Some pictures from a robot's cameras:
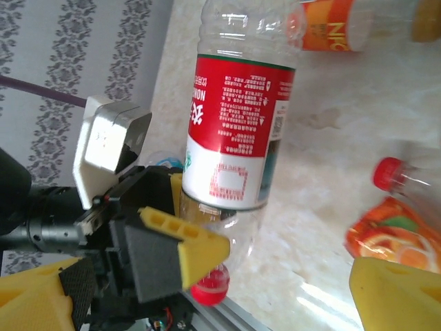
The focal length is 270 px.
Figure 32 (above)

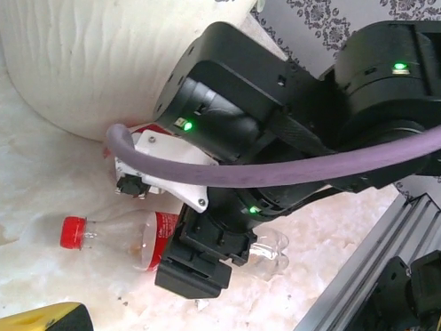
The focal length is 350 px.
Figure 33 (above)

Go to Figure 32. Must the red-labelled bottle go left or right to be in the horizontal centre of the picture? Left.
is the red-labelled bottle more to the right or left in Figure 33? Left.
